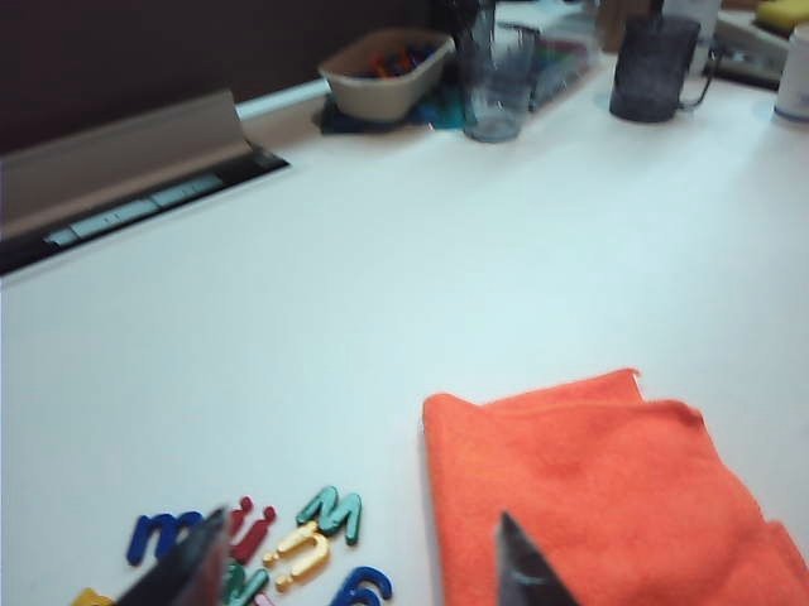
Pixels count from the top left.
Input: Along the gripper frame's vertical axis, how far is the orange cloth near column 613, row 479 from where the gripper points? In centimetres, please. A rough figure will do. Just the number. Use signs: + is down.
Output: +13
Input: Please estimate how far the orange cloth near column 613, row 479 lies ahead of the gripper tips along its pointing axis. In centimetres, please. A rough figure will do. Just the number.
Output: 14
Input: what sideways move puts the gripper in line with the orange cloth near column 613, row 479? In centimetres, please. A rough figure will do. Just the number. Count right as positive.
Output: +11
